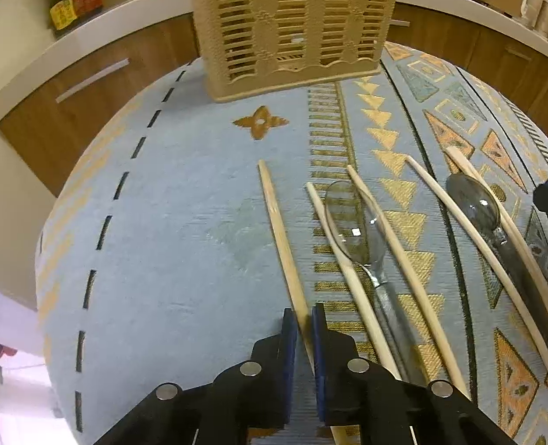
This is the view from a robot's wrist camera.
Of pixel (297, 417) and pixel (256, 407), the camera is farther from pixel (297, 417).
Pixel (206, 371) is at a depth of 5 inches.
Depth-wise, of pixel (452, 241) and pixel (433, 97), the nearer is pixel (452, 241).
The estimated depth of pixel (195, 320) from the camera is 5 inches.
